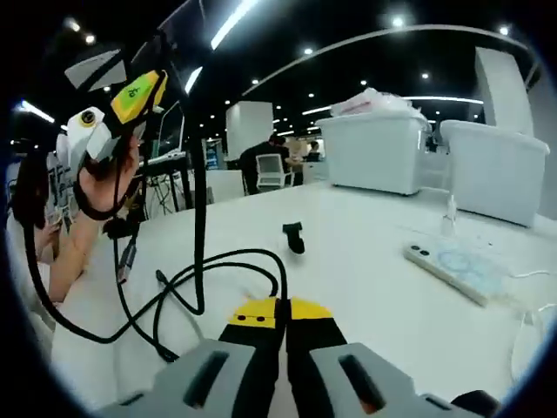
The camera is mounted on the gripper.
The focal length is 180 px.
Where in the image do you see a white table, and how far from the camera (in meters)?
x=365, y=287, 0.17 metres
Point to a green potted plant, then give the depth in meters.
I can't find the green potted plant in this picture.
